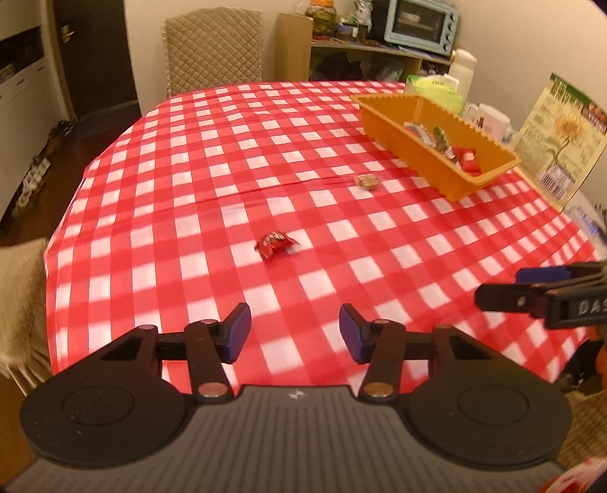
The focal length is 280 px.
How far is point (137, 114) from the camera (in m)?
2.170
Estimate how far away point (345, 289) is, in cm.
26.9
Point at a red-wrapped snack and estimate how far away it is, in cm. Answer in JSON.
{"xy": [276, 244], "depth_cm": 28.3}
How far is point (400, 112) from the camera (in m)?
0.512
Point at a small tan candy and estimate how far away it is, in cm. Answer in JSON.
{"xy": [367, 181], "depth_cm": 36.9}
